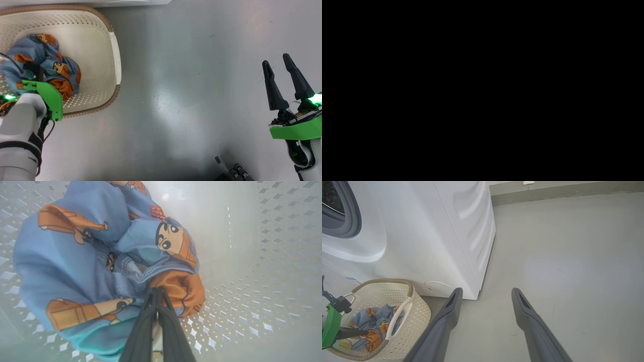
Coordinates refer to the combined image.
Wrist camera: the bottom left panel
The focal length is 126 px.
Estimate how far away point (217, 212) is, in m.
0.16
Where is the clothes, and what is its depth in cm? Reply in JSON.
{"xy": [75, 264], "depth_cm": 8.4}
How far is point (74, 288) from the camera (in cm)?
8.3
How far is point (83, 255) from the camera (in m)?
0.09
